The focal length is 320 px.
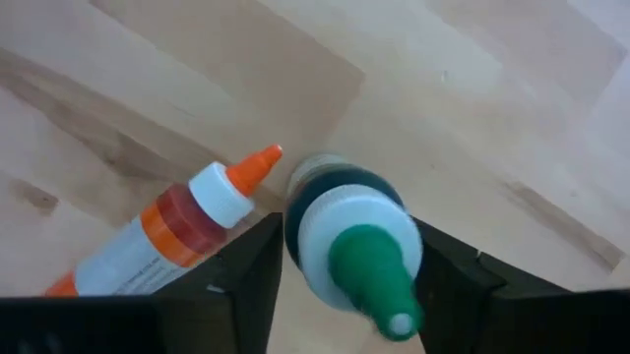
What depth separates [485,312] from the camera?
6.2cm

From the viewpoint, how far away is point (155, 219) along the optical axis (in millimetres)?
129

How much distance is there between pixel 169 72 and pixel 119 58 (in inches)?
0.93

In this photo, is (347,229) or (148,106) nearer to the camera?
(347,229)

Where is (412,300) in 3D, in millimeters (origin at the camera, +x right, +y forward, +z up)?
(17, 54, -21)

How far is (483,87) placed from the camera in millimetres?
165

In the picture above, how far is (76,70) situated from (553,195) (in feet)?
0.831

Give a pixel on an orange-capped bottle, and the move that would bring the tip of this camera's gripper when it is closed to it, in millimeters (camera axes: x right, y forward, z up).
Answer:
(173, 231), offset (-67, 19, -4)

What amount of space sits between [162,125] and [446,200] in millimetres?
150

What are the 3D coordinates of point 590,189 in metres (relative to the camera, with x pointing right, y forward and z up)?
(0.154, 0.177, -0.008)

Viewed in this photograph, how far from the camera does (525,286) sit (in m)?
0.062

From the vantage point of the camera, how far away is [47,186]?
15.4 centimetres

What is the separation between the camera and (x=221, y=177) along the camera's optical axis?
0.436 ft

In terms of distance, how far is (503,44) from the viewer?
0.163 meters

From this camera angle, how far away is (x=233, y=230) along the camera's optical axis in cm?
16.4

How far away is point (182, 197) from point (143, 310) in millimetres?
103

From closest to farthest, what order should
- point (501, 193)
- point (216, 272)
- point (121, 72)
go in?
point (216, 272)
point (121, 72)
point (501, 193)

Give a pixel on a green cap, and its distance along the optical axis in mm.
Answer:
(374, 265), 61 mm

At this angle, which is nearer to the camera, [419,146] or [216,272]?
[216,272]
